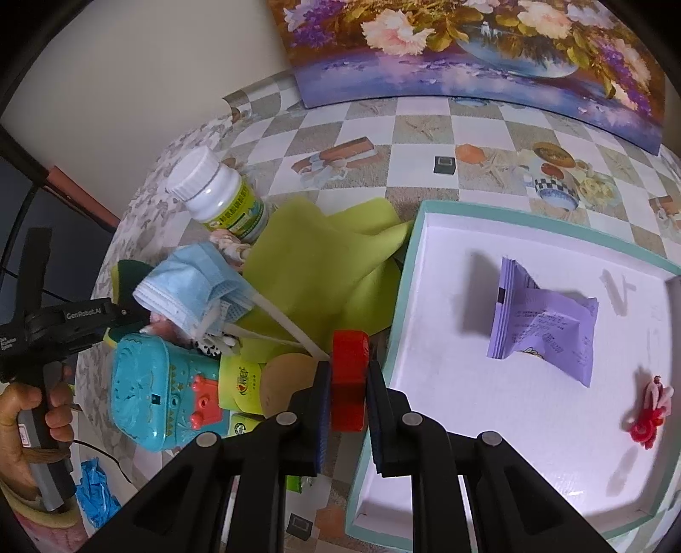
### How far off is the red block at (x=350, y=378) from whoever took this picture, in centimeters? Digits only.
11.2

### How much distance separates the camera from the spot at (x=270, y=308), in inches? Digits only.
6.0

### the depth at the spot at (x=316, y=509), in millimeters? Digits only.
150

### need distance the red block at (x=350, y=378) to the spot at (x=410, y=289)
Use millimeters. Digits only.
87

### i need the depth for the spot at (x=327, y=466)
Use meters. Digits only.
0.160

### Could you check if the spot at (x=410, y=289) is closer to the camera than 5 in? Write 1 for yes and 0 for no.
0

